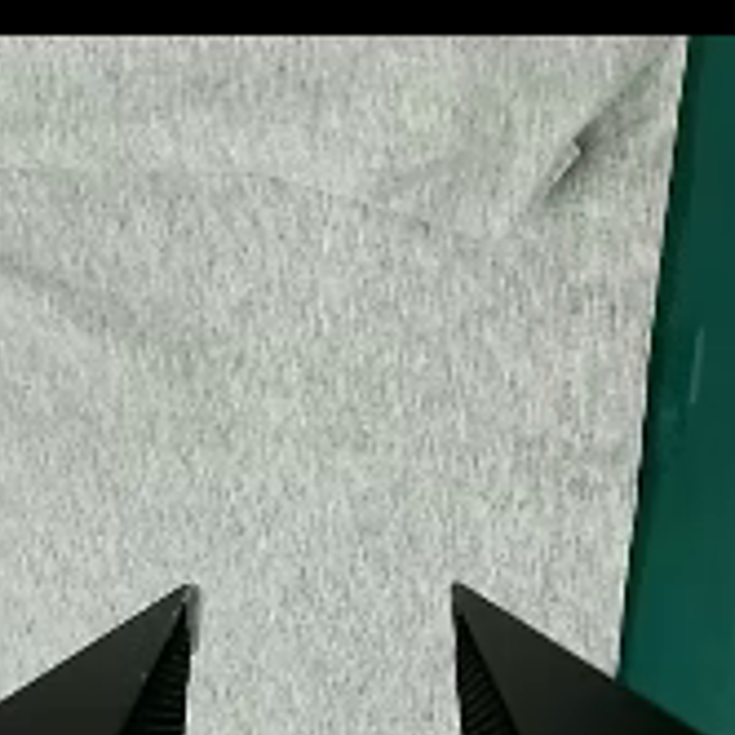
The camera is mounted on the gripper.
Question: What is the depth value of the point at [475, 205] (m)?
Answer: 0.278 m from the camera.

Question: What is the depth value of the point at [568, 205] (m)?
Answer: 0.276 m from the camera.

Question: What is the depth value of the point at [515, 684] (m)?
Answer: 0.127 m from the camera.

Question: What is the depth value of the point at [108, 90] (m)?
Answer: 0.289 m from the camera.

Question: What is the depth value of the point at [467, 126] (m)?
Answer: 0.275 m from the camera.

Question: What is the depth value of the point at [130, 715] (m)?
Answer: 0.122 m from the camera.

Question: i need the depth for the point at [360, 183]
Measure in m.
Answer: Maybe 0.283 m.

